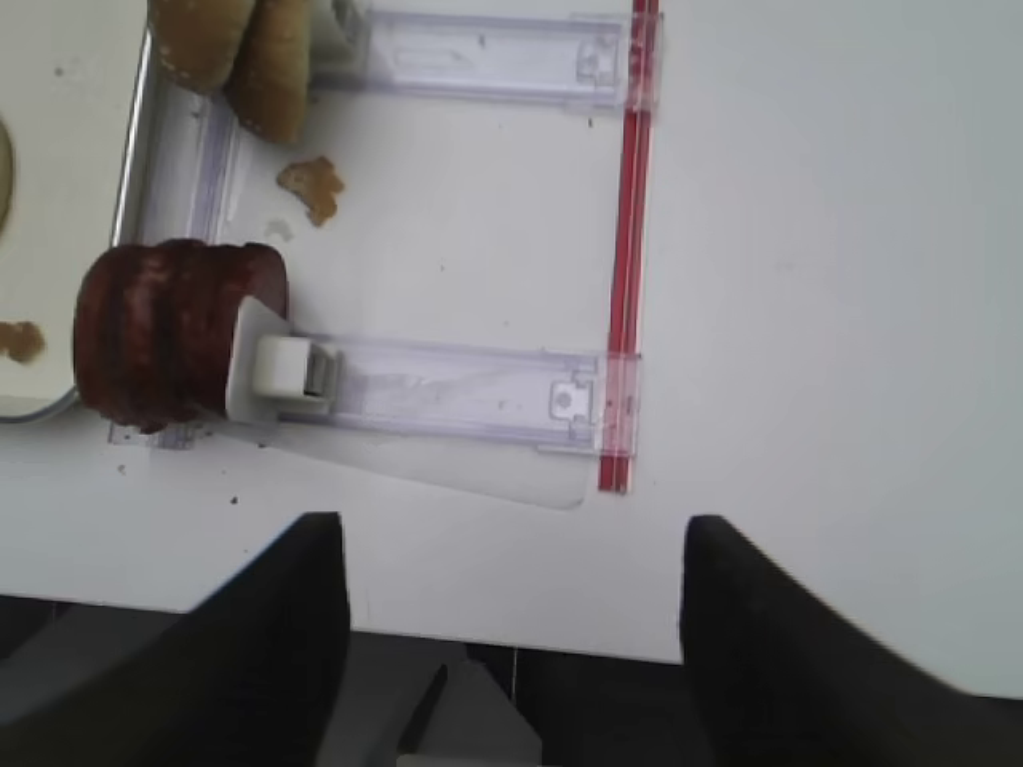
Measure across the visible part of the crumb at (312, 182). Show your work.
True size ~ 2.5 cm
Opposite edges: (295, 163), (337, 210)
Apparent size = sqrt((337 - 295)**2 + (210 - 163)**2) = 63 px
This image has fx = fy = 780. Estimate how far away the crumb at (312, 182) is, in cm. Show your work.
Depth = focal length * true size / apparent size = 780 * 2.5 / 63 = 31.0 cm
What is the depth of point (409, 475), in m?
0.29
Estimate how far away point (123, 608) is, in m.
0.29
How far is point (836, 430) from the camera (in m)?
0.28
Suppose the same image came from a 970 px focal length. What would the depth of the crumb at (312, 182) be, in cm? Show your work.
Depth = focal length * true size / apparent size = 970 * 2.5 / 63 = 38.5 cm
